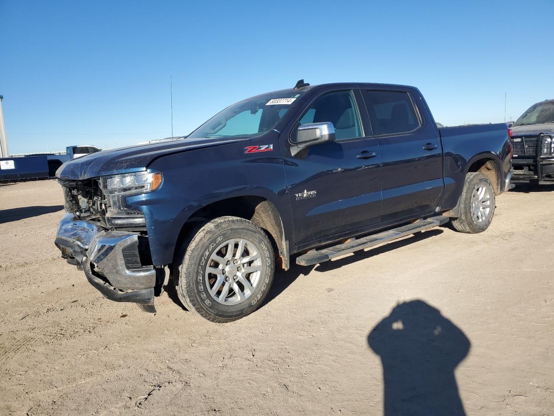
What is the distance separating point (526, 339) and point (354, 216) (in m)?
1.83

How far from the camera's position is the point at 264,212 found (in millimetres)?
3682

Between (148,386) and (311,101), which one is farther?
(311,101)

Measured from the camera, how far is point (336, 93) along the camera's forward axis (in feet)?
14.2

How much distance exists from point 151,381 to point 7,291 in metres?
2.64

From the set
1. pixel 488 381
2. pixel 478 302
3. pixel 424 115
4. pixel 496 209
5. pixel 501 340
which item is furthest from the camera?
pixel 496 209

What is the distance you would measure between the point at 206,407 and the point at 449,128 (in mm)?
4450

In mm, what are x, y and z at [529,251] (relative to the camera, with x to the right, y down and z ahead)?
(2987, 514, 4828)

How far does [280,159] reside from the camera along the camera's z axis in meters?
3.64

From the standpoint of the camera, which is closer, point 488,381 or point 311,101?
point 488,381

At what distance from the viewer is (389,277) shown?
4.21 m

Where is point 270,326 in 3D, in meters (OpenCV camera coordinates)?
(-0.05, 0.96, 3.32)

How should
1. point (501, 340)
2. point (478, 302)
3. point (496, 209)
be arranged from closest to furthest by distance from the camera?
point (501, 340) → point (478, 302) → point (496, 209)

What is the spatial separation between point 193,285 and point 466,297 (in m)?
2.39

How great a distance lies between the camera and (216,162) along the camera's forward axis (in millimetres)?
3277

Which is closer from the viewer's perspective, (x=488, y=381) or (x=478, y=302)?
(x=488, y=381)

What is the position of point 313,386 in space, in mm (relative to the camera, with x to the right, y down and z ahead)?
(220, 1085, 2490)

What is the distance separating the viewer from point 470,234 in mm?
5734

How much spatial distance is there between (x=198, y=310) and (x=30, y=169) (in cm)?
2094

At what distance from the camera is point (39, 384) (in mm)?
2648

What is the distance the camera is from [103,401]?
8.03 ft

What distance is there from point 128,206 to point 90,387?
1.22 m

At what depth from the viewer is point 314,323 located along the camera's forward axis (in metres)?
3.32
